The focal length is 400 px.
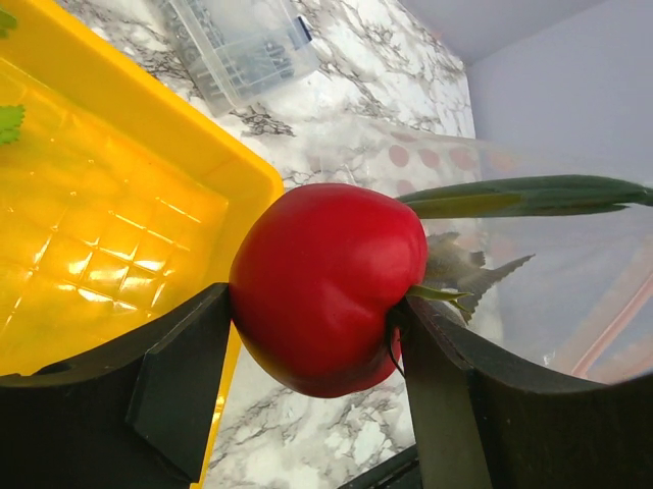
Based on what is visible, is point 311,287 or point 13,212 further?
point 13,212

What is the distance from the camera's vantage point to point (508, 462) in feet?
0.202

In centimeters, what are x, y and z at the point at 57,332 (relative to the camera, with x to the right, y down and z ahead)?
(-17.1, 5.2, 24.9)

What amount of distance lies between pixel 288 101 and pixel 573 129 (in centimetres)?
62.9

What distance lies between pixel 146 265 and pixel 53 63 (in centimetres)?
14.2

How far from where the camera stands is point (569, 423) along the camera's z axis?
47 millimetres

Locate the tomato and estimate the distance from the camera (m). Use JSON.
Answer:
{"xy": [327, 285], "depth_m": 0.118}

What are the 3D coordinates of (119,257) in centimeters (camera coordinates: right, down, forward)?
(-15.0, 0.6, 28.4)

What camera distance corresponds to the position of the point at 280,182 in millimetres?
330

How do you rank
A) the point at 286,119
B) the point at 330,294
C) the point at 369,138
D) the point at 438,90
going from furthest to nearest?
the point at 438,90
the point at 369,138
the point at 286,119
the point at 330,294

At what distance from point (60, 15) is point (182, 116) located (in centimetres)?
8.2

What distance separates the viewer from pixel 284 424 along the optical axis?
37.0 centimetres

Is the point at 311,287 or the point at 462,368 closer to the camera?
the point at 462,368

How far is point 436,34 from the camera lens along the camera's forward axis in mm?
801

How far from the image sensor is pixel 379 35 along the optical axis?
628 millimetres

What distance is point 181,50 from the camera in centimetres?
34.0

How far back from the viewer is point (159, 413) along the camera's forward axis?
88mm

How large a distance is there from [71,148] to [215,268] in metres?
0.131
